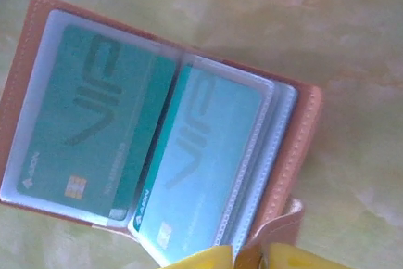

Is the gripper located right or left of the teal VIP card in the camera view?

Right

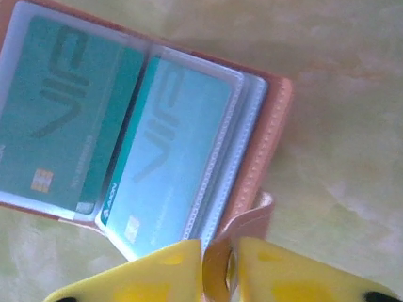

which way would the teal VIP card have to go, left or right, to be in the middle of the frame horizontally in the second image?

Right

